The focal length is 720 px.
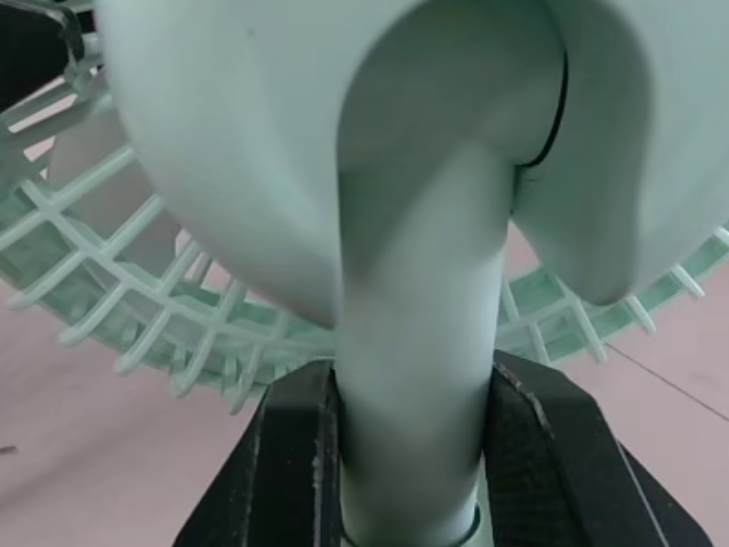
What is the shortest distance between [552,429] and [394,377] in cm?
1.8

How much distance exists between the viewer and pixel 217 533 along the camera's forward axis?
6.3 centimetres

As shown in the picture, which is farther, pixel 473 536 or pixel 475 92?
pixel 473 536

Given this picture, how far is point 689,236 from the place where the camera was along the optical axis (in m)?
0.062

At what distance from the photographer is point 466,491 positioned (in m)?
0.090

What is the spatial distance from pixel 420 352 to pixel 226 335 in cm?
3.9

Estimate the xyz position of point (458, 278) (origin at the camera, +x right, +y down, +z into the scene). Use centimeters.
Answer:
(0.9, 0.1, 7.2)

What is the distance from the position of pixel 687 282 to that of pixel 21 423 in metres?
0.212

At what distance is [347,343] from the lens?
0.253 feet

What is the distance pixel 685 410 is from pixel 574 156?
195 millimetres

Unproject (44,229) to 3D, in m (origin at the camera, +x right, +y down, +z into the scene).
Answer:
(-0.044, -0.006, 0.097)

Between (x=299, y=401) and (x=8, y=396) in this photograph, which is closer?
(x=299, y=401)

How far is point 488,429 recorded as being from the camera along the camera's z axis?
0.282 ft

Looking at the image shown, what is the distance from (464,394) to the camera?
8.1cm

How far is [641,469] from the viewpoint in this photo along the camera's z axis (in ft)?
0.220

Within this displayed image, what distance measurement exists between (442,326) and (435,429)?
0.048ft

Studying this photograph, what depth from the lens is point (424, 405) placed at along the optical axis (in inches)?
3.12

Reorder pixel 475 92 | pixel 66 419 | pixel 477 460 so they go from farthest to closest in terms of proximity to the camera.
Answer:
pixel 66 419
pixel 477 460
pixel 475 92

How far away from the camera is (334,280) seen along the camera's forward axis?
0.201ft

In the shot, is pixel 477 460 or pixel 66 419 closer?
pixel 477 460

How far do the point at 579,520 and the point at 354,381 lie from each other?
1.13 inches

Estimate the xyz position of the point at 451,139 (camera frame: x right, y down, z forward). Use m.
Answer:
(0.008, -0.012, 0.064)

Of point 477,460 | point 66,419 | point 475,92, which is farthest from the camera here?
point 66,419
